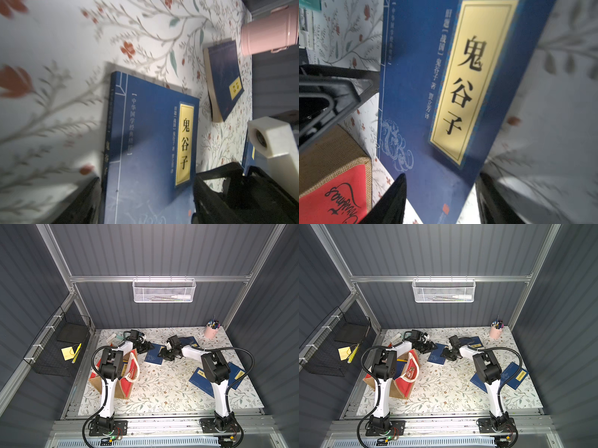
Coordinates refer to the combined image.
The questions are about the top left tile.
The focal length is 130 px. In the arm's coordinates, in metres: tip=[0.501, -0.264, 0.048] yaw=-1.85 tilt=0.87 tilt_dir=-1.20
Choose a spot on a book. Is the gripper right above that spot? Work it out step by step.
Book: at (147, 135)
Going straight down, the gripper lands at: (135, 176)
Error right in the image: about 0.012 m
Error up in the image: about 0.031 m
Image right, in the arm's axes = (cos(yaw), sin(yaw)) = (cos(-1.85), sin(-1.85)) = (-0.276, -0.961)
Image up, in the arm's axes = (-sin(yaw), cos(yaw)) = (0.961, -0.276)
Move = error right * image right + error up * image up = 0.012 * (-0.276, -0.961) + 0.031 * (0.961, -0.276) = (0.026, -0.020) m
Target = tip + move = (0.501, -0.264) + (0.026, -0.020) = (0.527, -0.284) m
Length of the move = sqrt(0.026^2 + (-0.020)^2) = 0.033 m
Lined up (within 0.02 m)? 0.033 >= 0.02, so no
